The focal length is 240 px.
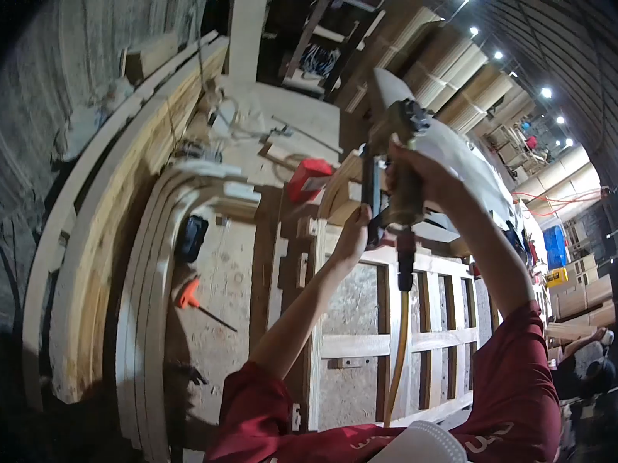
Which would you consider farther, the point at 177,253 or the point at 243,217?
the point at 243,217

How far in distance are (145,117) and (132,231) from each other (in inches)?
9.64

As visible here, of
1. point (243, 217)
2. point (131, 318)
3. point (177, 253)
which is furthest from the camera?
point (243, 217)

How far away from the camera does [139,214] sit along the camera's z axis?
453 mm

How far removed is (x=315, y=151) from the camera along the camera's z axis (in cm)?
75.6

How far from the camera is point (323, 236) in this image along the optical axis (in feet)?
1.793

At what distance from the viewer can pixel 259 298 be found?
19.67 inches

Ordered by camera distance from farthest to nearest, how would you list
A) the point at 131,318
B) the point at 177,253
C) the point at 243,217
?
1. the point at 243,217
2. the point at 177,253
3. the point at 131,318

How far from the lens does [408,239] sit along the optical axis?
0.282 m

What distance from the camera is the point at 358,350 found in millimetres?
455

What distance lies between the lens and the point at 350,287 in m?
0.541

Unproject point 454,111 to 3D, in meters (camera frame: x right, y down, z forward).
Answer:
(1.335, -1.141, 1.692)

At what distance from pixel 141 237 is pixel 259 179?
35.6 centimetres

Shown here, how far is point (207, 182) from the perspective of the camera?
0.502m

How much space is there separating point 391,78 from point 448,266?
0.976 m

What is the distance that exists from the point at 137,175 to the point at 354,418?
70.9cm

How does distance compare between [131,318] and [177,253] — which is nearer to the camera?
[131,318]

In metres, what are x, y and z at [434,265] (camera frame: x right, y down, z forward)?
(0.389, 0.104, 0.658)

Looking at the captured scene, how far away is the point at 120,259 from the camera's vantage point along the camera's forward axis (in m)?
0.364

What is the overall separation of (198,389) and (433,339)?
59.9 centimetres

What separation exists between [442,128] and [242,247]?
1.347 m

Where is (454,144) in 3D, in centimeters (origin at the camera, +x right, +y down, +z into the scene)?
(85.5, -53.0, 115.1)
